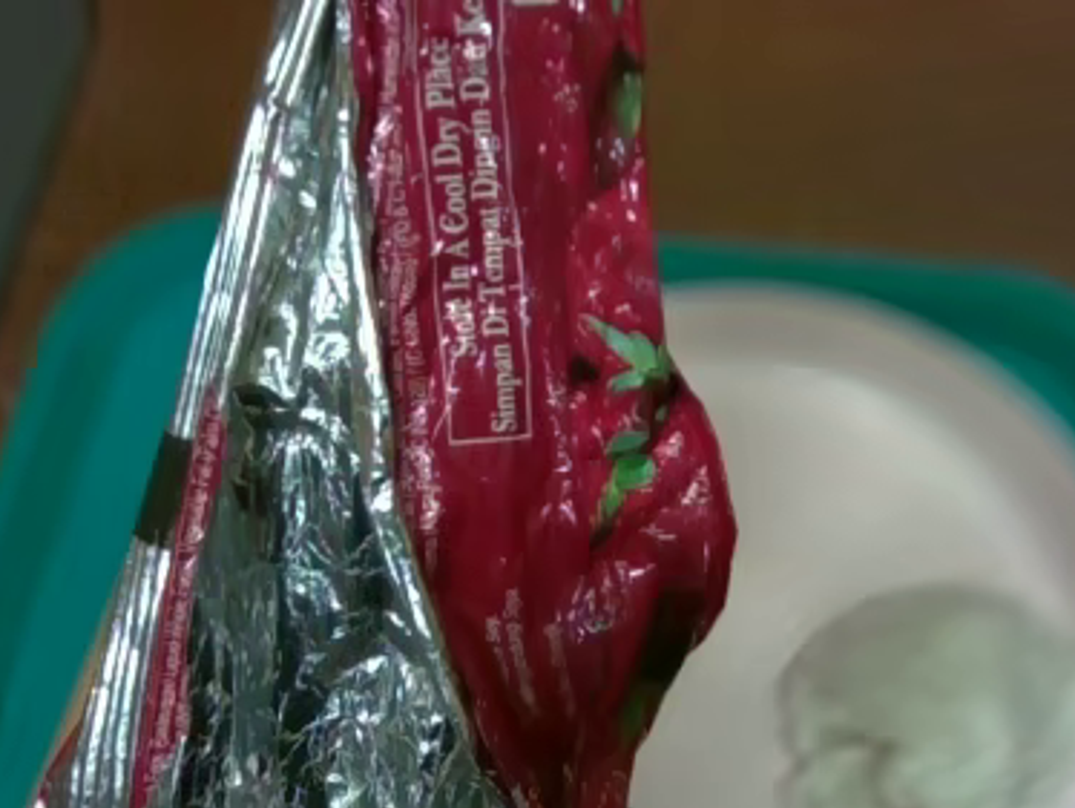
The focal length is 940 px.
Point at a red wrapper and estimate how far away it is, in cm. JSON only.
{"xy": [561, 464], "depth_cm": 8.2}
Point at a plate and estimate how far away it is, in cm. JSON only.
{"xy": [912, 484], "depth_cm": 21.6}
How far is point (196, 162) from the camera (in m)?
0.298
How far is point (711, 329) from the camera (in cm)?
22.5
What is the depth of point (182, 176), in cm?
29.7
